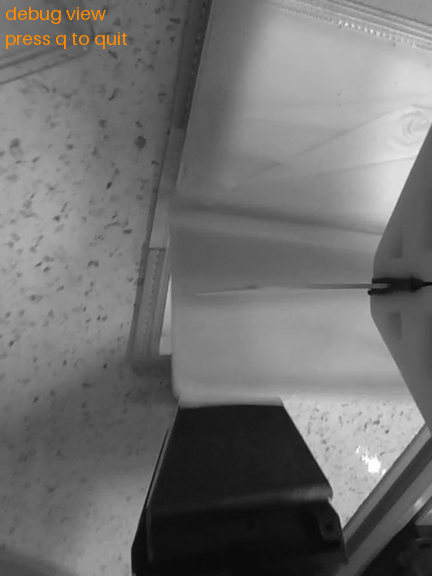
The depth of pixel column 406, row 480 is 29.0 cm.
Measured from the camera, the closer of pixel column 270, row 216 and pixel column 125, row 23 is pixel column 125, row 23.
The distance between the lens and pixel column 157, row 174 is 14.8 cm.
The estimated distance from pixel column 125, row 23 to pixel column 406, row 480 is 29.8 cm.
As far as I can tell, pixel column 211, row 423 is 15.4 cm from the camera.
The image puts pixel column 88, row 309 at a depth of 17.2 cm.
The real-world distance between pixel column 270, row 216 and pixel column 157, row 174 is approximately 4.1 cm.
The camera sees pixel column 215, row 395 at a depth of 15.3 cm.
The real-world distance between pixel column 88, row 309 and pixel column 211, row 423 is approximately 6.2 cm.
